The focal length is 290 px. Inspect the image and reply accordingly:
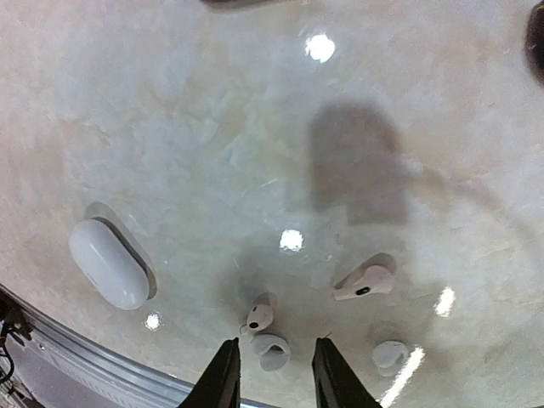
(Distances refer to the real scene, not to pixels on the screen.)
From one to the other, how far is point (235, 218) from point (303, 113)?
61 mm

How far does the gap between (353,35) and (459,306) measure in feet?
0.506

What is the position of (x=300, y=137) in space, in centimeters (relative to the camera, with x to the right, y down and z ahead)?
(1.2, -2.9, 12.6)

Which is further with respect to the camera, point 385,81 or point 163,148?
point 163,148

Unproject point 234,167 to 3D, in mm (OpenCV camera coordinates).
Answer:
(-19, -17, 137)

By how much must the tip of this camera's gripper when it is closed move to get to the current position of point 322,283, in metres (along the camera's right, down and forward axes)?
(0.025, -0.010, 0.056)

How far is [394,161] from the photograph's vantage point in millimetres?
120

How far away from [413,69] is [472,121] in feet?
0.118

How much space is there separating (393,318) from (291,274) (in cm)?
6.6

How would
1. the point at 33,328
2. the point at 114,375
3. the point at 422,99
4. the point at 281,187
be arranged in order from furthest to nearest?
the point at 33,328, the point at 114,375, the point at 281,187, the point at 422,99

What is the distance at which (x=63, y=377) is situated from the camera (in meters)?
0.312

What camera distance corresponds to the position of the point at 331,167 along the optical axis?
128 mm

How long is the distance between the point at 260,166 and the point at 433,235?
9.2cm

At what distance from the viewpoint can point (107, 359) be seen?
239 millimetres

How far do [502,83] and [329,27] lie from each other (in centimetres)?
8.4

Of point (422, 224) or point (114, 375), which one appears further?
point (114, 375)

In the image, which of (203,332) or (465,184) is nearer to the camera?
(465,184)

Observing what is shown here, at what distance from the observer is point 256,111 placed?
126 mm

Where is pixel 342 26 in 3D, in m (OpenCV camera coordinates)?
(0.029, -0.074, 0.105)

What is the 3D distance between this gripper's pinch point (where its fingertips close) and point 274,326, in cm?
7.8

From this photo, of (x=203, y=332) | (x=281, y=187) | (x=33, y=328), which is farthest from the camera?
(x=33, y=328)

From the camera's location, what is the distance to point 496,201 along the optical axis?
114 mm

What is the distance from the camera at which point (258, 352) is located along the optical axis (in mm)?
166

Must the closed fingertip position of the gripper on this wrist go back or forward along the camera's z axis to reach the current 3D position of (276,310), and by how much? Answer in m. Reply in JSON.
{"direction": "forward", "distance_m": 0.070}

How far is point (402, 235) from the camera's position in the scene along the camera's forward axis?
0.131 metres

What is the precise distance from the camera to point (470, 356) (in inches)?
5.86

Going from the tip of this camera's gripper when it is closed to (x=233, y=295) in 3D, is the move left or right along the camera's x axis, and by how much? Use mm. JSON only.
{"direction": "left", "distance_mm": 25}
